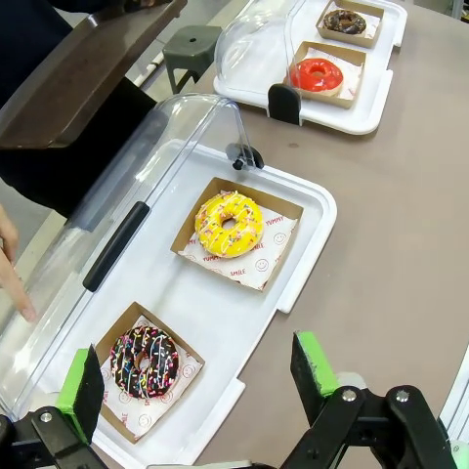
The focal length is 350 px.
If you had to point to where the cardboard box at pixel column 364, row 43 isn't, would you point right or left of centre?
=> left
If a cursor moved straight across the picture from left to right, would it pass the sprinkled chocolate donut at pixel column 143, row 342 before the yellow donut at pixel column 234, row 241?
=> yes
To move the view from the yellow donut at pixel column 234, row 241 over to the sprinkled chocolate donut at pixel column 143, row 342, should the frame pan right or left?
=> left
